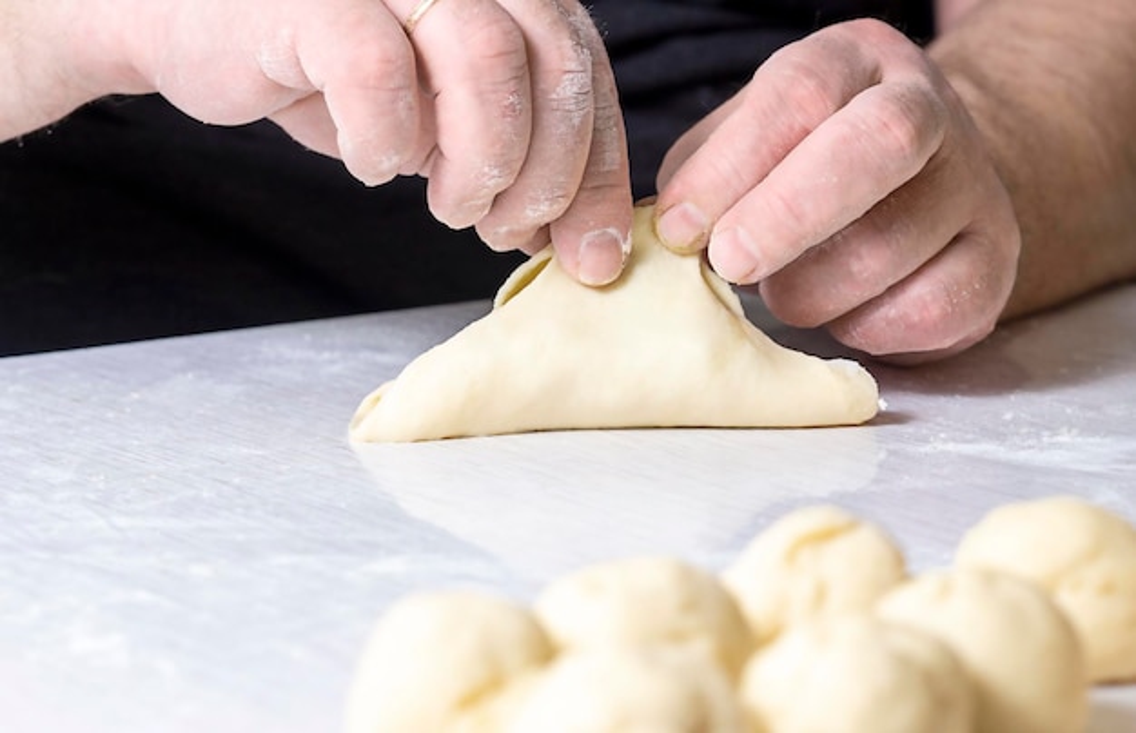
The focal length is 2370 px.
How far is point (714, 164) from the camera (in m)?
0.792
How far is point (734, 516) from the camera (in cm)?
69.2
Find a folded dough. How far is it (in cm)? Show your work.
Pixel: (612, 360)
Opposite edges: (365, 400), (855, 363)
Size in pixels = sqrt((855 - 365)^2 + (400 - 363)^2) = 491 px
Actual size: about 16.3 cm
Distance = focal length * actual size / size in pixels = 2370 * 16.3 / 491 = 78.7 cm
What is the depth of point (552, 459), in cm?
75.0
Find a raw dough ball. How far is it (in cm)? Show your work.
Pixel: (646, 610)
Opposite edges: (539, 597), (744, 621)
Size in pixels = sqrt((744 - 539)^2 + (621 - 597)^2) = 206 px
Actual size: about 4.6 cm
Distance = focal length * actual size / size in pixels = 2370 * 4.6 / 206 = 52.9 cm
